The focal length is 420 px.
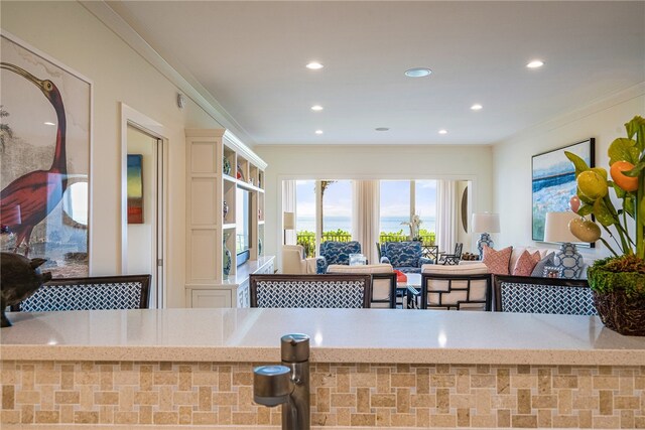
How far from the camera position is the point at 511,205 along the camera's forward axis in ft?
22.6

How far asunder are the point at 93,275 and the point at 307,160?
18.2ft

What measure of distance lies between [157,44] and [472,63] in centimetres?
248

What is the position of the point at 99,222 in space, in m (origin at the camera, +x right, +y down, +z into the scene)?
(-1.33, 0.04, 2.52)

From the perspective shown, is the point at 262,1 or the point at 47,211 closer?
the point at 47,211

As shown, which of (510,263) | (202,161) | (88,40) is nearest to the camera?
(88,40)

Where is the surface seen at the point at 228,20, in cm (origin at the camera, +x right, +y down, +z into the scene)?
(-61, -125, 272)

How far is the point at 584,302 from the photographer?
1.83m

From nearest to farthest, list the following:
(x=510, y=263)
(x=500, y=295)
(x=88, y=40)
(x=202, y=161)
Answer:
(x=500, y=295)
(x=88, y=40)
(x=202, y=161)
(x=510, y=263)

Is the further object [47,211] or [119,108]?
[119,108]

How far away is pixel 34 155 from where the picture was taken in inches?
77.5

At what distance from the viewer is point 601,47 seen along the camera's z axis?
10.4 ft

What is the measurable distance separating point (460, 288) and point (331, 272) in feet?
3.37

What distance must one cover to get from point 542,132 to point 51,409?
6374mm

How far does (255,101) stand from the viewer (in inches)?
185

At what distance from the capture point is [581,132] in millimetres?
5047

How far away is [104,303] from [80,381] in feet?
3.54

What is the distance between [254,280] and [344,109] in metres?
3.40

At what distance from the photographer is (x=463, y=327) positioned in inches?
44.5

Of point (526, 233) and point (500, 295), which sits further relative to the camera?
point (526, 233)

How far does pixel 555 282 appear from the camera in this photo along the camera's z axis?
1.88 meters

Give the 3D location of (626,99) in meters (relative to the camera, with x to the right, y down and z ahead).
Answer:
(3.07, -1.17, 4.27)

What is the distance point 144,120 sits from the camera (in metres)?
3.07
